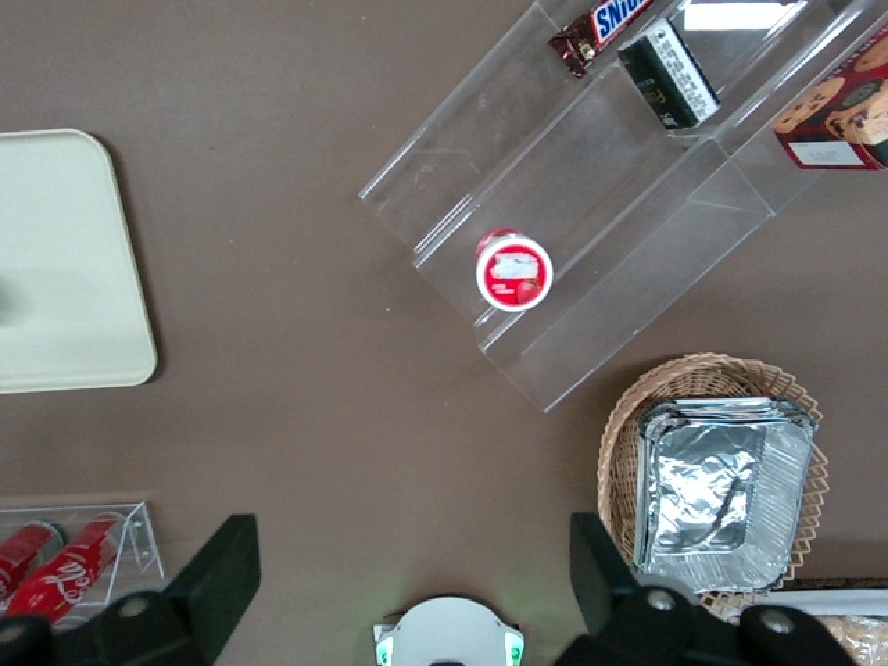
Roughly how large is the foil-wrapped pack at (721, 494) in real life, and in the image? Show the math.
Physical size ≈ 16.8 cm
Edges: (638, 491), (800, 497)
Size in pixels = √((800 - 638)² + (497 - 491)²) = 162 px
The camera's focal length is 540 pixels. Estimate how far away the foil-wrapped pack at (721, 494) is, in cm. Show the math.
Distance = focal length × physical size / size in pixels = 540 × 16.8 / 162 = 56.0 cm
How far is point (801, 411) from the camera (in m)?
0.514
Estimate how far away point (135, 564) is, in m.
0.659
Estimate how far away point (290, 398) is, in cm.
59.9
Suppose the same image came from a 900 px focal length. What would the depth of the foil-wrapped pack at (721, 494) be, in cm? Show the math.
Distance = focal length × physical size / size in pixels = 900 × 16.8 / 162 = 93.3 cm
